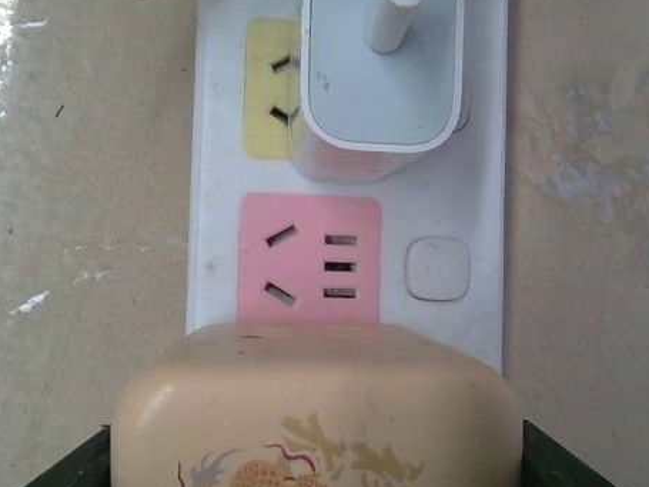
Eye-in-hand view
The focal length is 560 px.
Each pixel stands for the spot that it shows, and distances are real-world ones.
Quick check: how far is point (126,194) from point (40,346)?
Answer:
5.0 cm
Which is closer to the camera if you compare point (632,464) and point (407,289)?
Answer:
point (407,289)
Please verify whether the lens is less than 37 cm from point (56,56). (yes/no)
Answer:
yes
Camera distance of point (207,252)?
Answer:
15.6 cm
